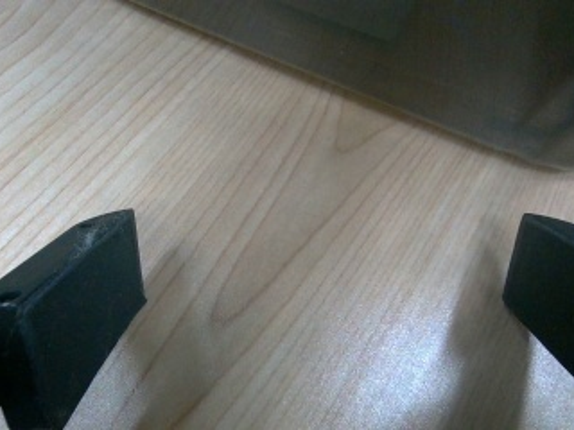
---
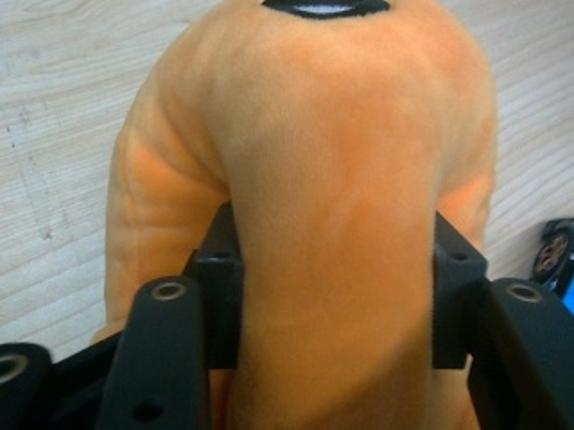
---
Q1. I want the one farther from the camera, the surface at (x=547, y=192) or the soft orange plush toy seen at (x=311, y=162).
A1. The surface at (x=547, y=192).

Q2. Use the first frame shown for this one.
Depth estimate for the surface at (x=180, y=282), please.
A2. 0.099 m.

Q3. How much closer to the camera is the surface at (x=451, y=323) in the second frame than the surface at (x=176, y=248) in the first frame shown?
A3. 0.026 m.

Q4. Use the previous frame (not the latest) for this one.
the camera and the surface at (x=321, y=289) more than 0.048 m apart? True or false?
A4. True.

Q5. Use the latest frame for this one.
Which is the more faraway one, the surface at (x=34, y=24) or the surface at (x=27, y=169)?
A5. The surface at (x=34, y=24).

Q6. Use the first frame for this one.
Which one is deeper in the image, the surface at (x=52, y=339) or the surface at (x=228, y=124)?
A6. The surface at (x=228, y=124).

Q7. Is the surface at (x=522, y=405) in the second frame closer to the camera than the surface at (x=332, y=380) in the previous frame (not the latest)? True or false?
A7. True.

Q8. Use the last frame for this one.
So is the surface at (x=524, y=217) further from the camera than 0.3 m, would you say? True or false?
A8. False.

